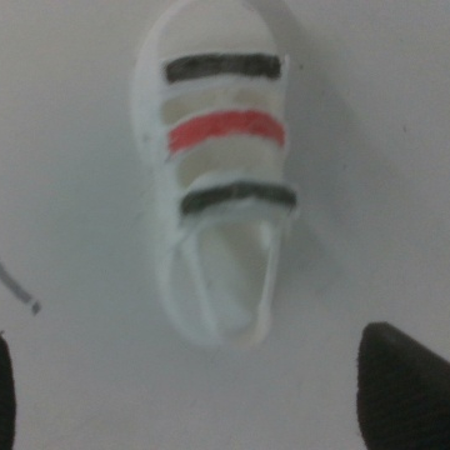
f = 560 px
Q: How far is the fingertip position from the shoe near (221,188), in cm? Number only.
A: 8.3
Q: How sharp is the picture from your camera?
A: Rather soft and blurry
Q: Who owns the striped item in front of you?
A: I can't tell who owns it from the photo.
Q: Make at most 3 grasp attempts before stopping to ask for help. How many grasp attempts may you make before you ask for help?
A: 3 attempts
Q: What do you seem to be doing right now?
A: Probably reaching to pick up a shoe
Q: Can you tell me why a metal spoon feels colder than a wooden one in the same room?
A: Metal conducts heat away from the hand faster than wood does.
